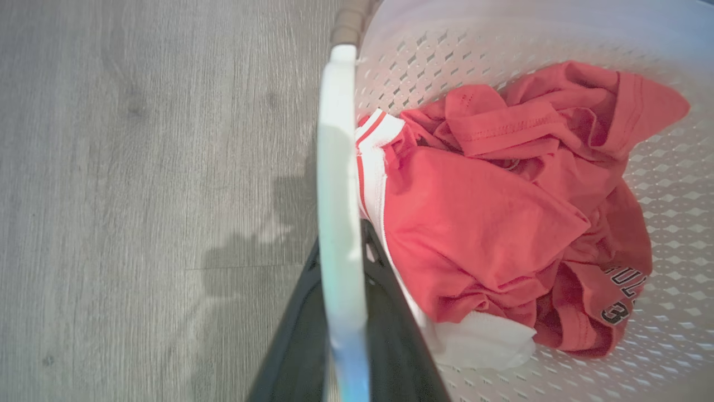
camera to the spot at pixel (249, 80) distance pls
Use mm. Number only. 296
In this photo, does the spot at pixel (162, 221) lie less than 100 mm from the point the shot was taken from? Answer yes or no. no
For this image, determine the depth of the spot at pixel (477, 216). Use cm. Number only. 16.9
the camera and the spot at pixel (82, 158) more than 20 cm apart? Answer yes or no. yes
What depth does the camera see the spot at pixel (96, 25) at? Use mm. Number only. 279
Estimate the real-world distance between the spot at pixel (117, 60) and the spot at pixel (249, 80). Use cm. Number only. 13.9
